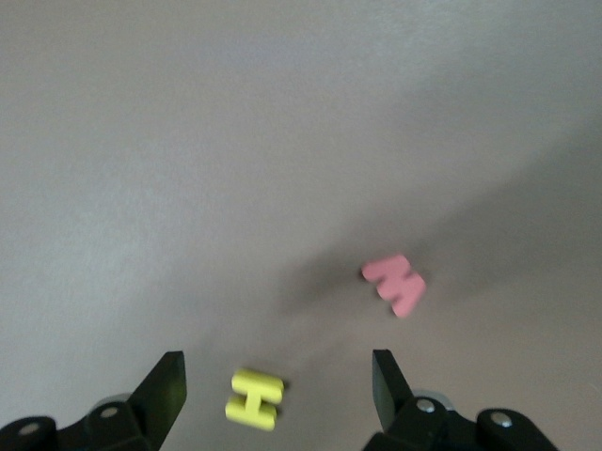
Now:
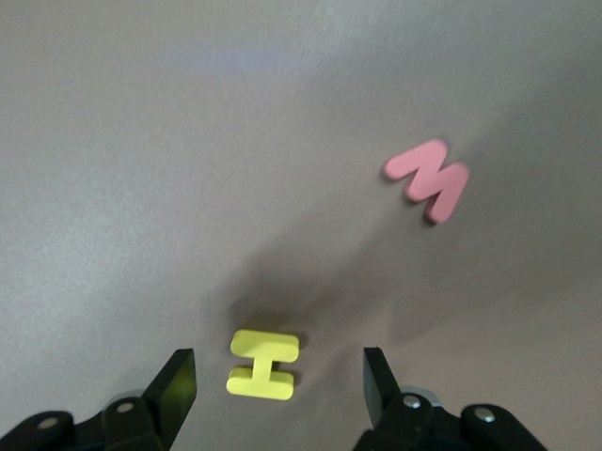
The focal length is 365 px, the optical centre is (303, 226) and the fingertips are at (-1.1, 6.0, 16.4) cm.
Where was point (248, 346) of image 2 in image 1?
[244, 383]
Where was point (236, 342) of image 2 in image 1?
[236, 378]
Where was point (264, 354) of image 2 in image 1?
[256, 389]
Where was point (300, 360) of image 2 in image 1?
[283, 398]
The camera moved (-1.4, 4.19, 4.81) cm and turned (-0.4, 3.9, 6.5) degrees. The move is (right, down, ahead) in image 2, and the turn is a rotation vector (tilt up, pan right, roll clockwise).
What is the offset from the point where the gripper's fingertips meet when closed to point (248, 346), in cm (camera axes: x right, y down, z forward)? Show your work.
Match in image 1: (244, 383)
Lens distortion: small
Corrected for the turn = (244, 383) rotated by (0.4, -3.9, -6.5) degrees = (237, 389)
Disparity in y = 389 - 346 = 43 px
Pixels from centre = 389 - 226 = 163 px
Depth = (focal length × move down - pixels from centre × move ahead) / disparity = (365 × 4.19 - 163 × 4.81) / 43 = (1529.35 - 784.03) / 43 = 745.32 / 43 = 17.3 cm
Right of the camera = (x - centre x) × depth / focal length = (248 - 303) × 17.3 / 365 = -2.6 cm
Down from the camera = (y - centre y) × depth / focal length = (346 - 226) × 17.3 / 365 = 5.7 cm
Offset = (right, down, depth) - fingertips = (-2.6, 5.7, 17.3) - (-1.1, 6.0, 16.4) = (-1.5, -0.3, 0.9) cm
Would closing now pinch that exact spot? maybe
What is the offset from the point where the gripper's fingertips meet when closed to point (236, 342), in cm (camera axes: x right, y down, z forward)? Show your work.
Match in image 1: (236, 378)
Lens distortion: small
Corrected for the turn = (236, 378) rotated by (0.4, -3.9, -6.5) degrees = (228, 385)
Disparity in y = 385 - 342 = 43 px
Pixels from centre = 385 - 226 = 159 px
Depth = (focal length × move down - pixels from centre × move ahead) / disparity = (365 × 4.19 - 159 × 4.81) / 43 = (1529.35 - 764.79) / 43 = 764.56 / 43 = 17.8 cm
Right of the camera = (x - centre x) × depth / focal length = (236 - 303) × 17.8 / 365 = -3.3 cm
Down from the camera = (y - centre y) × depth / focal length = (342 - 226) × 17.8 / 365 = 5.7 cm
Offset = (right, down, depth) - fingertips = (-3.3, 5.7, 17.8) - (-1.1, 6.0, 16.4) = (-2.2, -0.3, 1.4) cm
Would closing now pinch that exact spot? maybe
